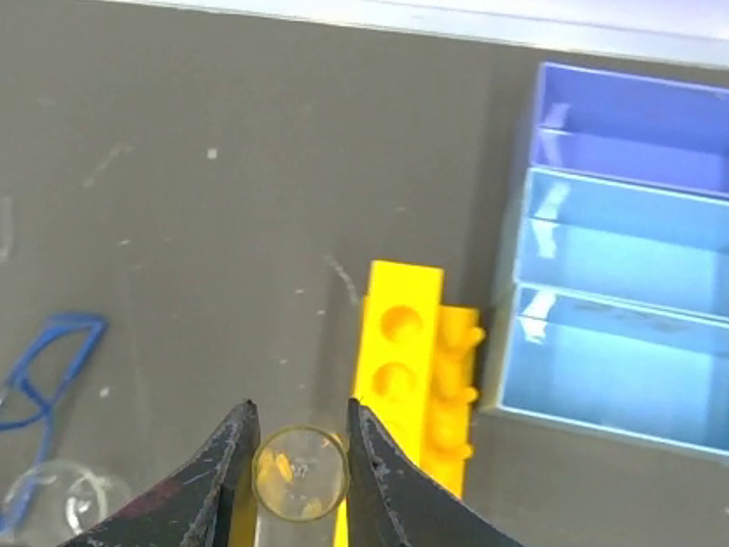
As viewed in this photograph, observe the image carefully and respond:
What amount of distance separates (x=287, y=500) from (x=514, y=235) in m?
0.332

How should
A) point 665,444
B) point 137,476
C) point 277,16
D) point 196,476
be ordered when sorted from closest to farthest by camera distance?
point 196,476 < point 665,444 < point 137,476 < point 277,16

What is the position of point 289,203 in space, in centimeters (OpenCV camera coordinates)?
(-5.4, -4.9, 49.3)

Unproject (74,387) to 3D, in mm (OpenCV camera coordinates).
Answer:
(-197, 77, 447)

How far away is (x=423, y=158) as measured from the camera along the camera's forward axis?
1.664ft

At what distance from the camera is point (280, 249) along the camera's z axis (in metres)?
0.482

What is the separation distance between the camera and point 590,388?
1.495 feet

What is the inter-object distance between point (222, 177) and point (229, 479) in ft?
1.369

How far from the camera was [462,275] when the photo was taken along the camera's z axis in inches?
18.92

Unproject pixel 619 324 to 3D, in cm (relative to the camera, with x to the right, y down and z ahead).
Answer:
(16.0, 3.3, 43.8)

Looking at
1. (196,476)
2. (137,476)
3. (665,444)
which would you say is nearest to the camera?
(196,476)

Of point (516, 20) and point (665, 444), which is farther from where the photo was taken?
point (516, 20)

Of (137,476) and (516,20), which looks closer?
(137,476)

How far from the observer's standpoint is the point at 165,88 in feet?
1.698

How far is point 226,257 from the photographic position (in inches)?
18.86

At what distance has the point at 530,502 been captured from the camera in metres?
0.438

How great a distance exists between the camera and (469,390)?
0.430m

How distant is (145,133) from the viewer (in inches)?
19.91

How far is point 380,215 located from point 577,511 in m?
0.237

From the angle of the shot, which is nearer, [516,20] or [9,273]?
[9,273]

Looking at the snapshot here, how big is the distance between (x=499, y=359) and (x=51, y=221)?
0.325 meters

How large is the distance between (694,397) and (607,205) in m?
0.139

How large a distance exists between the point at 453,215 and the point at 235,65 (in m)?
0.201
